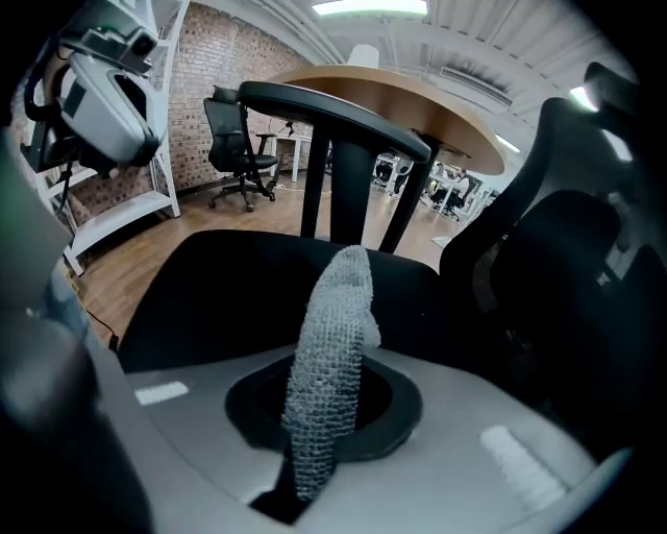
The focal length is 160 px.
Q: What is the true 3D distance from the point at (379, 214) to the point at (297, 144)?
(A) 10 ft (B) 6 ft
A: B
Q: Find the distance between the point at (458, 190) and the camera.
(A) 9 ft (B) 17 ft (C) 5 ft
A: A
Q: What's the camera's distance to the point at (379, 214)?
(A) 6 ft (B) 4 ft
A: A
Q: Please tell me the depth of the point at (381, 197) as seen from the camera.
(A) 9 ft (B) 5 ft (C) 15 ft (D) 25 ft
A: A
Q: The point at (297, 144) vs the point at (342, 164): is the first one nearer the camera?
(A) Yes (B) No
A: B
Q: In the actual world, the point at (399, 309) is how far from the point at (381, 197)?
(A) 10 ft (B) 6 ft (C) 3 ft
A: A
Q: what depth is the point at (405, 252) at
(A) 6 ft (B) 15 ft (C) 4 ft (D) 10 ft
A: C
